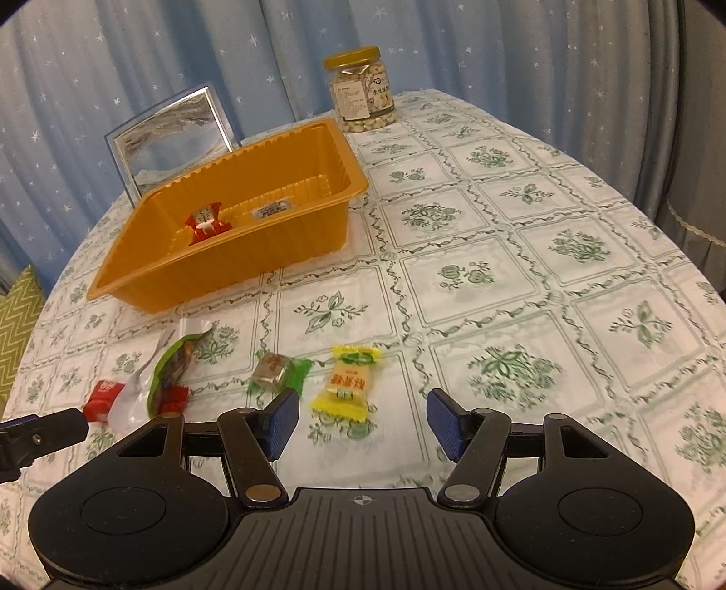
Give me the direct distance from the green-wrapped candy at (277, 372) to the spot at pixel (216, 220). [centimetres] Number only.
22.0
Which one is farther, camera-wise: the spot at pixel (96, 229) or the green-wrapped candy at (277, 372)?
spot at pixel (96, 229)
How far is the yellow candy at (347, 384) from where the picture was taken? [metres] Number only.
0.185
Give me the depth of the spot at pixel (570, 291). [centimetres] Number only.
19.8
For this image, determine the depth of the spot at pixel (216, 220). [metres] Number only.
0.331
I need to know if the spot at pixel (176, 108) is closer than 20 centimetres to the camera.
Nope
